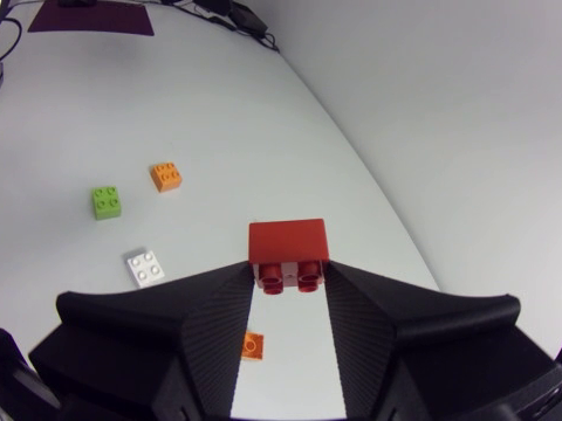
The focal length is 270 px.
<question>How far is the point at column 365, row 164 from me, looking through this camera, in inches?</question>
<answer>30.0</answer>
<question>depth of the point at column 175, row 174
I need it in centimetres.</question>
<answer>32.8</answer>
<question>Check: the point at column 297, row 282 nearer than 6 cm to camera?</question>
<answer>No.</answer>
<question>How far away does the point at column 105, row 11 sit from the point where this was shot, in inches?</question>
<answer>17.7</answer>
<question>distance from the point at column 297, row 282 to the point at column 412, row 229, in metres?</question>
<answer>0.680</answer>
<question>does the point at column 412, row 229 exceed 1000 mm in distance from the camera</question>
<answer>No.</answer>
